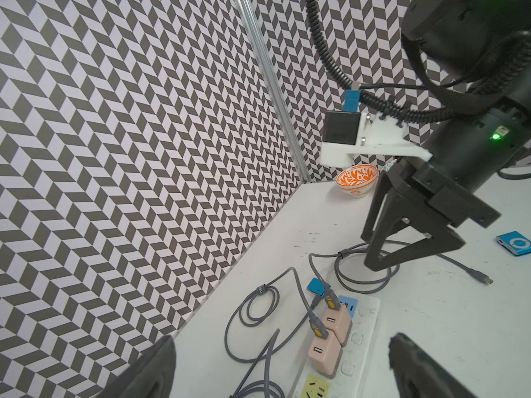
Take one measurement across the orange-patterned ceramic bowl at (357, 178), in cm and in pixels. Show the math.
Real size ≈ 10.3 cm
Opposite edges: (348, 193), (365, 163)
Size in pixels = √((365 − 348)² + (193 − 163)²) = 34 px
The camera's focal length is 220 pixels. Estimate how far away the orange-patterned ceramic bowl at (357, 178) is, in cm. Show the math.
Distance = focal length × real size ÷ size in pixels = 220 × 10.3 ÷ 34 = 66.6 cm
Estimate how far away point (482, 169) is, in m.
0.172
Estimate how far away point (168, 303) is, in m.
0.513
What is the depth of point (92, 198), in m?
0.408
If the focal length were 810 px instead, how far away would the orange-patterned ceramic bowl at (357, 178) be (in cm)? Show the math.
Distance = focal length × real size ÷ size in pixels = 810 × 10.3 ÷ 34 = 245.4 cm
